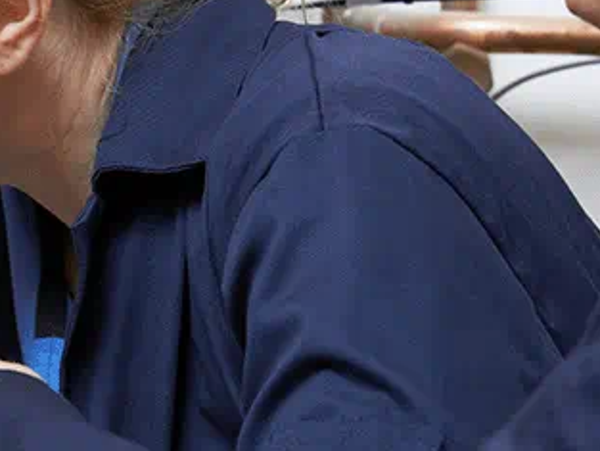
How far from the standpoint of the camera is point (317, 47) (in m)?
0.95

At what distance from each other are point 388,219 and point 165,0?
28 cm

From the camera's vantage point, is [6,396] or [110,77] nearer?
[6,396]

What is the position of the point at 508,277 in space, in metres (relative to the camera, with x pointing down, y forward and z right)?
(0.02, 0.88, 0.09)

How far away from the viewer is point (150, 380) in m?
0.98

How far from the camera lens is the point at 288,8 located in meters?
1.28

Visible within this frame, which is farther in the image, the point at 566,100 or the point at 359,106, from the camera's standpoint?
the point at 566,100

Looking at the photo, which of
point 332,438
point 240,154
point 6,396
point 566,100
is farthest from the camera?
point 566,100

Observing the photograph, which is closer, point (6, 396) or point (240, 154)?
point (6, 396)

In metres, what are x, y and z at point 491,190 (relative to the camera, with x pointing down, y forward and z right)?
(-0.02, 0.90, 0.08)

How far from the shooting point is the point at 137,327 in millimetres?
988

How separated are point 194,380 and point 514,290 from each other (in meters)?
0.18

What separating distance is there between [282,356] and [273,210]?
0.08 meters

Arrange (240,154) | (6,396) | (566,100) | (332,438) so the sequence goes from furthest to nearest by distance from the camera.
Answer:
(566,100) → (240,154) → (332,438) → (6,396)

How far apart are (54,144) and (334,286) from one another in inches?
11.9

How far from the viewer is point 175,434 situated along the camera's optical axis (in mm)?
978

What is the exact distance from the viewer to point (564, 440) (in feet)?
1.47

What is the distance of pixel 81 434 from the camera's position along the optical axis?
60cm

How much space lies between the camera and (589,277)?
931mm

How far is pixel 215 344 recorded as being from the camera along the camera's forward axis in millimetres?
944

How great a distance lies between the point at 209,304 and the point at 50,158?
7.0 inches

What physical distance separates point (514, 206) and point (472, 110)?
0.16ft

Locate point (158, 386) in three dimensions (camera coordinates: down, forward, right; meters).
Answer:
(0.08, 0.98, -0.07)
